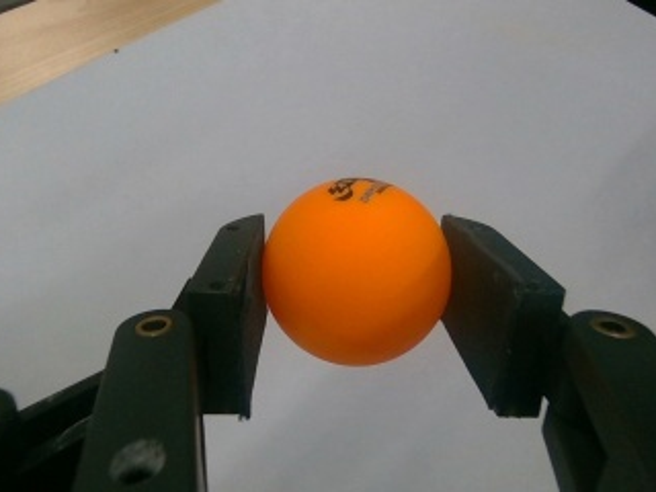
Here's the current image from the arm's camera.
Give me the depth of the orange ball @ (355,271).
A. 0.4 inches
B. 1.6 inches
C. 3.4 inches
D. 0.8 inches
C. 3.4 inches

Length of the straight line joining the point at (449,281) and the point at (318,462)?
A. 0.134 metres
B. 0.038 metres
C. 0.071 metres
A. 0.134 metres

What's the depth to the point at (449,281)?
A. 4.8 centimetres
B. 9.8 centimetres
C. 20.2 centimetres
B. 9.8 centimetres

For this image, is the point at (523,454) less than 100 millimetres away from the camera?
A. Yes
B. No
B. No

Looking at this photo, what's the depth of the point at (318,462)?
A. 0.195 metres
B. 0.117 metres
A. 0.195 metres

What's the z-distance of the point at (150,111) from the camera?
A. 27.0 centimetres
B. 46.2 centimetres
A. 27.0 centimetres

